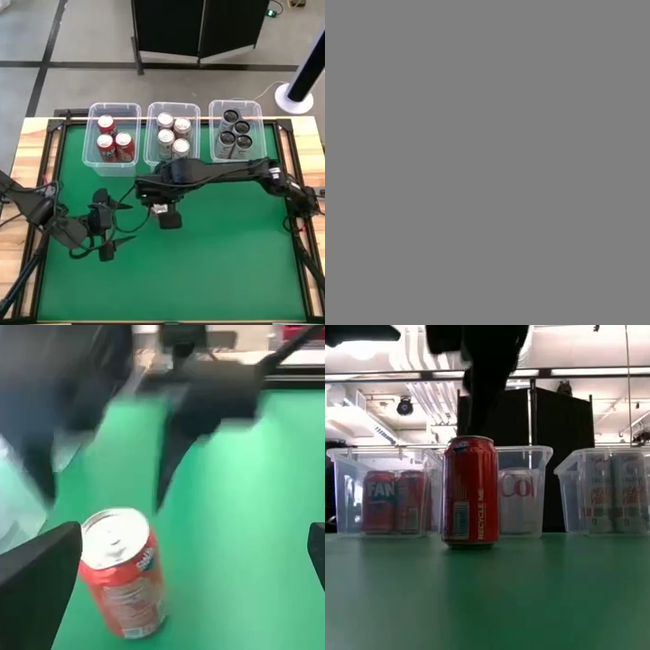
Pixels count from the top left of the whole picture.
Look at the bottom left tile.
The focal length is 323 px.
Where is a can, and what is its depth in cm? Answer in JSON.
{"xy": [123, 570], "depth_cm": 22.4}
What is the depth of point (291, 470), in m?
0.45
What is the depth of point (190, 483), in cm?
44.6
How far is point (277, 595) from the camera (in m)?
0.32
